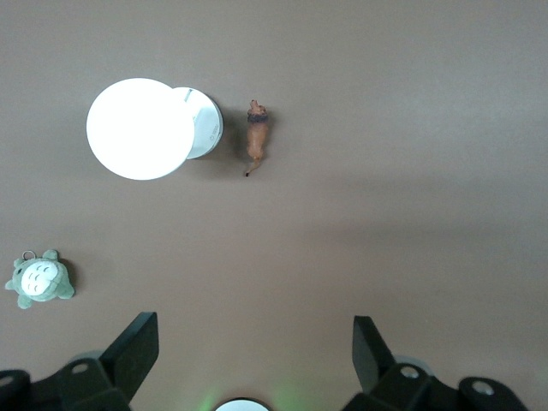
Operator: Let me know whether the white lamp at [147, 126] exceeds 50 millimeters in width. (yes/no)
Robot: Yes.
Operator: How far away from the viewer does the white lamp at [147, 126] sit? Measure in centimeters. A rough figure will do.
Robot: 37 centimeters.
